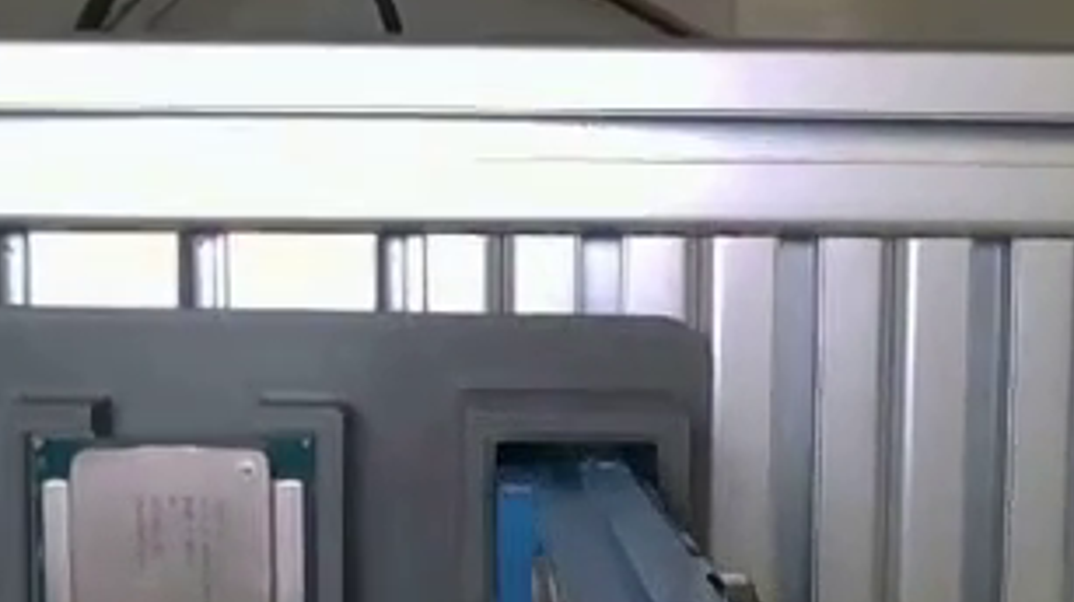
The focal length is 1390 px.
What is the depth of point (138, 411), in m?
0.273
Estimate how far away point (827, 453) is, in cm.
28.8
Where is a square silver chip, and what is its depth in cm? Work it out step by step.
Pixel: (169, 516)
Edge pixels: (71, 556), (271, 556)
Size in the image = 271 − 71 = 200 px
Actual size ≈ 3.8 cm
Distance from the camera = focal length × actual size / size in the image = 1390 × 3.8 / 200 = 26.4 cm
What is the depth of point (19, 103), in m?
0.277
